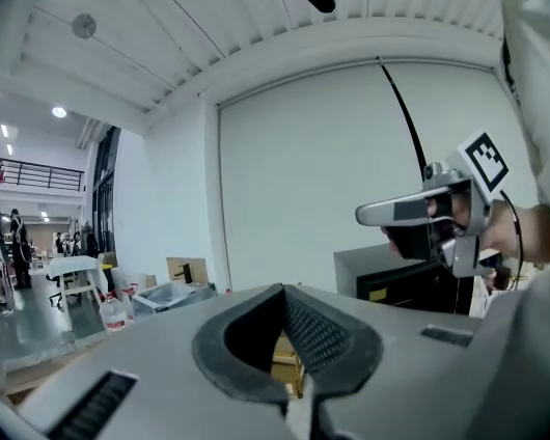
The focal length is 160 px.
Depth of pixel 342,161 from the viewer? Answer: 112.1 centimeters.
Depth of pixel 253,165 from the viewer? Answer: 137.8 centimeters.
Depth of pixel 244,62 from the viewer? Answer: 111.7 centimeters.
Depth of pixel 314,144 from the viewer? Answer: 118.9 centimeters.
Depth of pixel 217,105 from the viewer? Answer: 152.7 centimeters.
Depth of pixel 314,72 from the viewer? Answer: 111.8 centimeters.
